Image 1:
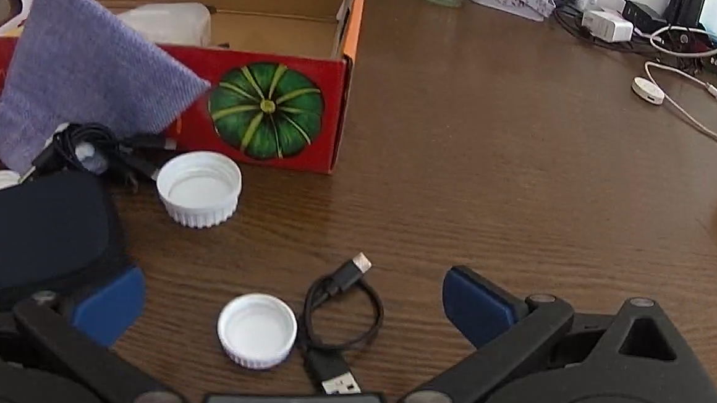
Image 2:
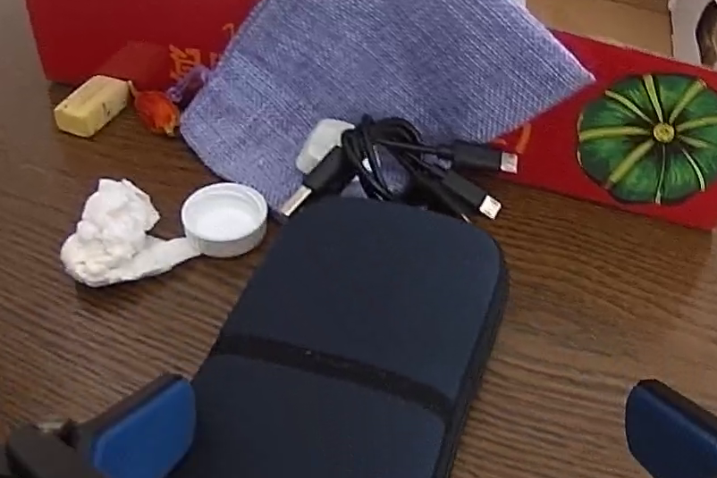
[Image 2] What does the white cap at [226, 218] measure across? The white cap at [226, 218]: about 3.0 centimeters.
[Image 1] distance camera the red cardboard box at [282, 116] Around 23.0 centimeters.
